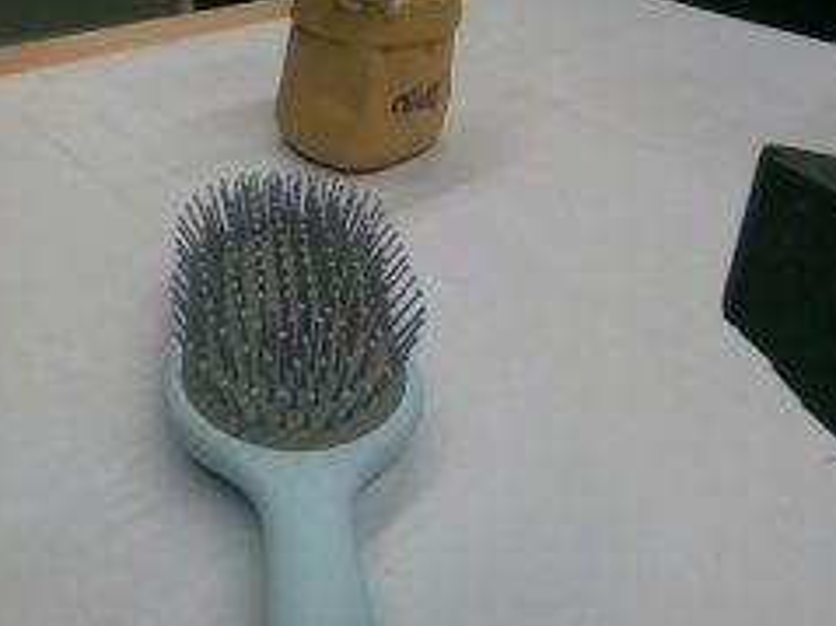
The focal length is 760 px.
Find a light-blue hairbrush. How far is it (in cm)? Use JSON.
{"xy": [299, 358], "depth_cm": 19.3}
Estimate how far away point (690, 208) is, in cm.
33.5
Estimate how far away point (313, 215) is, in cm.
25.0
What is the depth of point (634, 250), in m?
0.303
